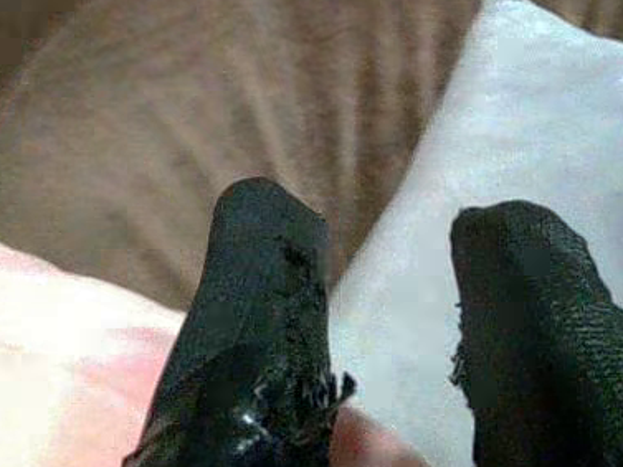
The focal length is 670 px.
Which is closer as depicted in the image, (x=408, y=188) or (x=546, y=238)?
(x=546, y=238)

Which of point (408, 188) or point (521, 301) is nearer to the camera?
point (521, 301)

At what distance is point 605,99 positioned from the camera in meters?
0.38

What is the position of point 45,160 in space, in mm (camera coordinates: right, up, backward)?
(-148, 41, -377)

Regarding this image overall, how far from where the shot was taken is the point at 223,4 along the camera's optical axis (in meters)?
0.43

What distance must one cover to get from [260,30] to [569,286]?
0.40 metres

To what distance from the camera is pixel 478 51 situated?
1.342 feet

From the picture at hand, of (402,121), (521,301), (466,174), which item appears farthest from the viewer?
(402,121)

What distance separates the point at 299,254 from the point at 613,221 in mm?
314

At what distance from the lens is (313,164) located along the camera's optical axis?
467mm

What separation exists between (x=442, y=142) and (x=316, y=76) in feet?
0.37

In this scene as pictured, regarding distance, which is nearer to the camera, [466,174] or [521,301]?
[521,301]

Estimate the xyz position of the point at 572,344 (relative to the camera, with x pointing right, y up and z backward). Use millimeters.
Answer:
(25, -11, -66)

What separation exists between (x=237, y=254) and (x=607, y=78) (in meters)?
0.37

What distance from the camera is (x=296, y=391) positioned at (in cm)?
6.5

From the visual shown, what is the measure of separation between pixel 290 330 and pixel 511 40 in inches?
15.29

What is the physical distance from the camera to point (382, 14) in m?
0.45

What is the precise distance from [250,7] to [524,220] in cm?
38.6

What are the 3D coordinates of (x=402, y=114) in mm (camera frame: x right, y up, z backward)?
(63, 82, -453)

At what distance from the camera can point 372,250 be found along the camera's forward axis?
380 mm

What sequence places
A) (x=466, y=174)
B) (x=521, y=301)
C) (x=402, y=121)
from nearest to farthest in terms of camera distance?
(x=521, y=301), (x=466, y=174), (x=402, y=121)

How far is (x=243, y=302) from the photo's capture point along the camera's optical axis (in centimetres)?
7.0

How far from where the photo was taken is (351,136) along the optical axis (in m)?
0.46
